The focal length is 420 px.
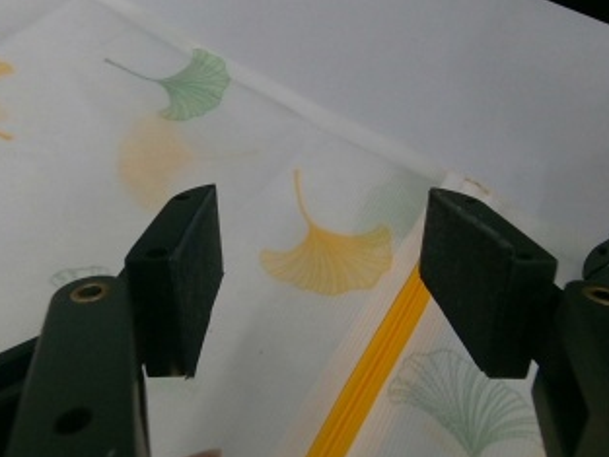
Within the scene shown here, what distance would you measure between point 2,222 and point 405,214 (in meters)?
0.162

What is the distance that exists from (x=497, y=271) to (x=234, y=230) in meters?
0.111

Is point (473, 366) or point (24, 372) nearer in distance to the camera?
point (24, 372)

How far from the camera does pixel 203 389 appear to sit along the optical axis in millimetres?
135

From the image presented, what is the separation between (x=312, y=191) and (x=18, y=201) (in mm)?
120

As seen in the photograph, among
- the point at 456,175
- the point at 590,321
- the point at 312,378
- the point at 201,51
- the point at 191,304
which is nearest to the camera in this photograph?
the point at 590,321

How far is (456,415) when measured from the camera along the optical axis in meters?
0.142

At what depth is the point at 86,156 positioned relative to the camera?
18.1 cm

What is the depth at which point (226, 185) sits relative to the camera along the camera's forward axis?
18.0 centimetres

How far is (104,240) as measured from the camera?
6.30 inches

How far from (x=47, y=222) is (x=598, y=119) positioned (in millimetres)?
282

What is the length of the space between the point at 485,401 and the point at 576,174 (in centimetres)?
13.1

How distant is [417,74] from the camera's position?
9.42 inches

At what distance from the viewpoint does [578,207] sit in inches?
7.84

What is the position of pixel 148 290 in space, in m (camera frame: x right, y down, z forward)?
(-0.029, 0.011, 0.077)

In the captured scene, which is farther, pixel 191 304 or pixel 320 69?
pixel 320 69

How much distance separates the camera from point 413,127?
0.215 m

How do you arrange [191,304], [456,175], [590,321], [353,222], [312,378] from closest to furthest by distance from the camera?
[590,321] → [191,304] → [312,378] → [353,222] → [456,175]

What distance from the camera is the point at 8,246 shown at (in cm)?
15.5

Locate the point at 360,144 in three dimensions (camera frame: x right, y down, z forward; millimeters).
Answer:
(27, -40, 203)

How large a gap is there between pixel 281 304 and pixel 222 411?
0.041 m

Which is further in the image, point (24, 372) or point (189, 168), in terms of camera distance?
point (189, 168)

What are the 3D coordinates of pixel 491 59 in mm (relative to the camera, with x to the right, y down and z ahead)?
(113, -103, 258)
